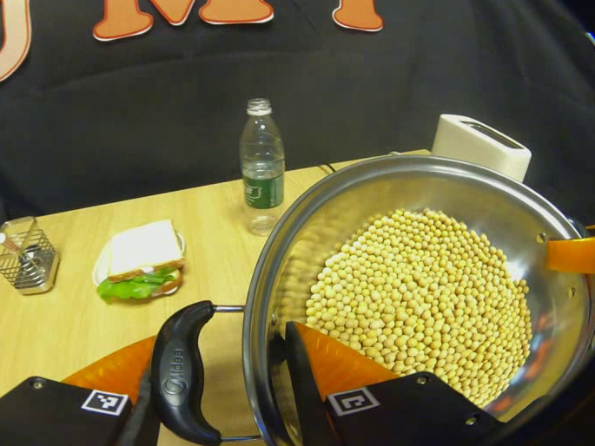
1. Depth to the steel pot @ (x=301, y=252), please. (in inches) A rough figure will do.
7 in.
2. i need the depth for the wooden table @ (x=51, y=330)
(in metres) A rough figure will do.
0.22 m.
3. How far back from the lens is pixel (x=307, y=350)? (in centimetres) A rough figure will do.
11 cm.
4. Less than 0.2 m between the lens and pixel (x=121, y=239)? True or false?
False.
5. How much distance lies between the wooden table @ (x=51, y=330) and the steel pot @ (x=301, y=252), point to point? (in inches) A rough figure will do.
13 in.
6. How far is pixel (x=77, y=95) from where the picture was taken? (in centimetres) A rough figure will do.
36 cm.
